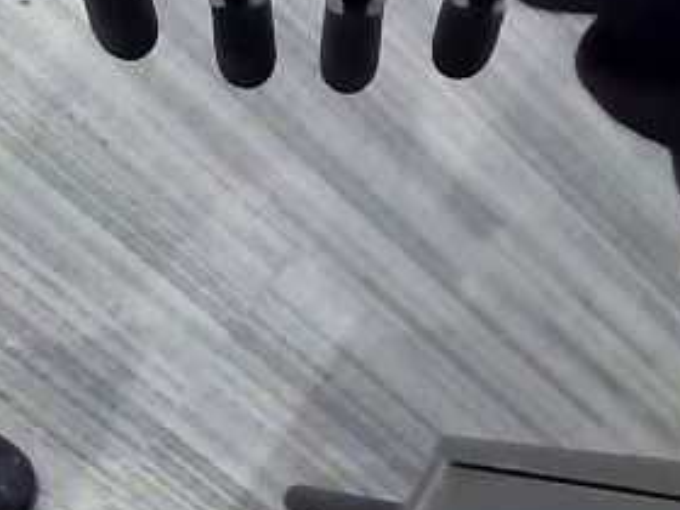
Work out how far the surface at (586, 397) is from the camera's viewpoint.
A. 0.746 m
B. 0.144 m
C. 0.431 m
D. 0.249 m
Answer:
A
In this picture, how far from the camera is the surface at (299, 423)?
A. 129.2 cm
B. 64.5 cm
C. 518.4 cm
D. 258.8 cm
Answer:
B
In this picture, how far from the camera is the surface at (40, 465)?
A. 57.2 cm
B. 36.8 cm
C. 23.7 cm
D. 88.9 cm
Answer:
A
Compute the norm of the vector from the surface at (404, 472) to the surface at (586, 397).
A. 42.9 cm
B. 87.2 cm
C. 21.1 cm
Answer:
C
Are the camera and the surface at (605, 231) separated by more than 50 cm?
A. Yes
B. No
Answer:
A
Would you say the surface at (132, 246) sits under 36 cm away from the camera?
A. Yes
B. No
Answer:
B
